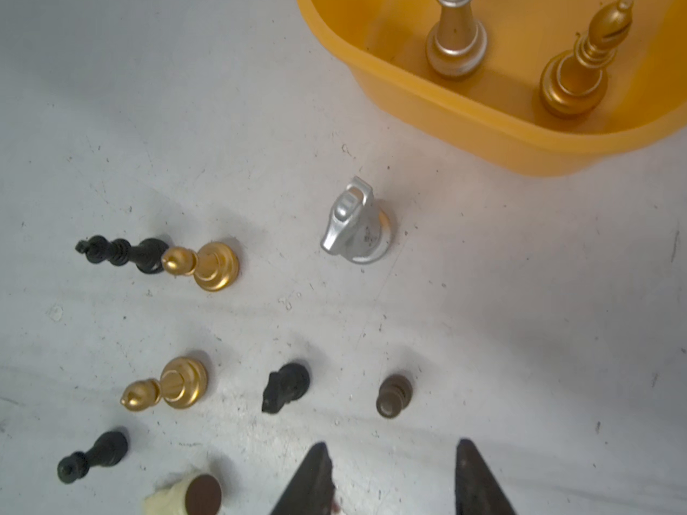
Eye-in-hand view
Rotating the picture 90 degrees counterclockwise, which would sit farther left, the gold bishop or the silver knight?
the gold bishop
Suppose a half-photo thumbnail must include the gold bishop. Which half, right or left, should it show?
right
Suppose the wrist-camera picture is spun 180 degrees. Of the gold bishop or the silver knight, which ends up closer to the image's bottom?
the gold bishop
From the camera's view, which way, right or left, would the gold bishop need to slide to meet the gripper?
left
